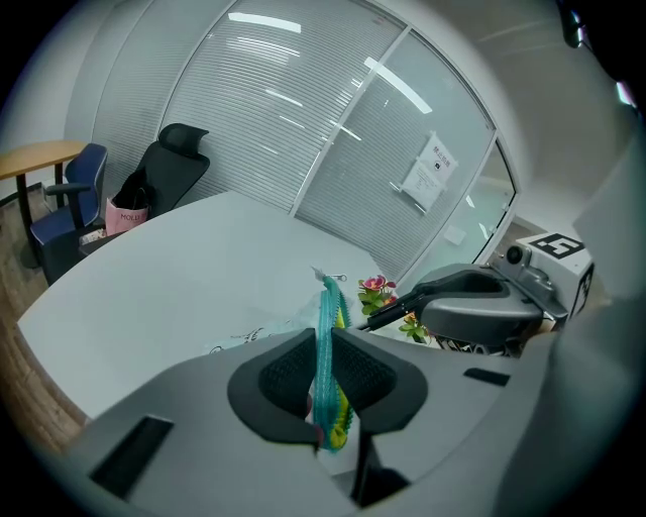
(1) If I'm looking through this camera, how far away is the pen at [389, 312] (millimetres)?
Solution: Around 104 mm.
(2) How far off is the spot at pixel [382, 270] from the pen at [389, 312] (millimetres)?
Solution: Looks like 1213 mm.
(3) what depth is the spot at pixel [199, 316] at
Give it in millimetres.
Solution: The camera is 212 mm from the spot at pixel [199, 316].
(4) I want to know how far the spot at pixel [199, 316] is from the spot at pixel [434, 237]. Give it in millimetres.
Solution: The distance is about 1497 mm.
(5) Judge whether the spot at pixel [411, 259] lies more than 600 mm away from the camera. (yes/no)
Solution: Yes.
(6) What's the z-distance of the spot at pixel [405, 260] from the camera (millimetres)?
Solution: Roughly 1206 mm from the viewpoint.
